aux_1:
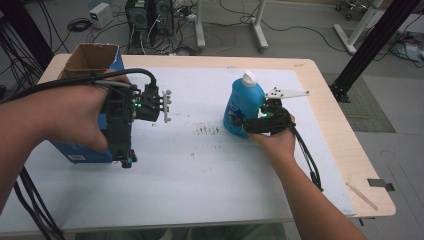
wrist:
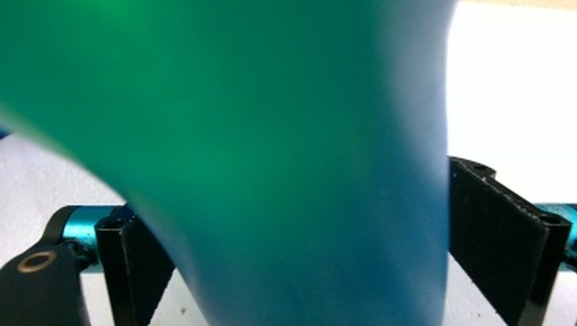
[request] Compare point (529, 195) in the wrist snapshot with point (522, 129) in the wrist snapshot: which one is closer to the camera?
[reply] point (529, 195) in the wrist snapshot
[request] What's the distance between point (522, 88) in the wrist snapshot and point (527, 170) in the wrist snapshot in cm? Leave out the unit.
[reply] 6.4
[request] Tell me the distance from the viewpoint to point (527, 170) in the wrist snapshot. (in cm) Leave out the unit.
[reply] 16.3
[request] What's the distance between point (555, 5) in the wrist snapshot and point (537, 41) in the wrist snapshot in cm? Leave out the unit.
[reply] 5.3
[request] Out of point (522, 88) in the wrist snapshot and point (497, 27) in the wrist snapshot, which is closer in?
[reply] point (522, 88) in the wrist snapshot
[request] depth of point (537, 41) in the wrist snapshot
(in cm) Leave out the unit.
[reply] 22.8
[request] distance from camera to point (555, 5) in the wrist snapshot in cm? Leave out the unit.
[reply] 25.2
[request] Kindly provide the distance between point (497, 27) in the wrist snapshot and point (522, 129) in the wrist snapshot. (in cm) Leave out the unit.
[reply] 11.1
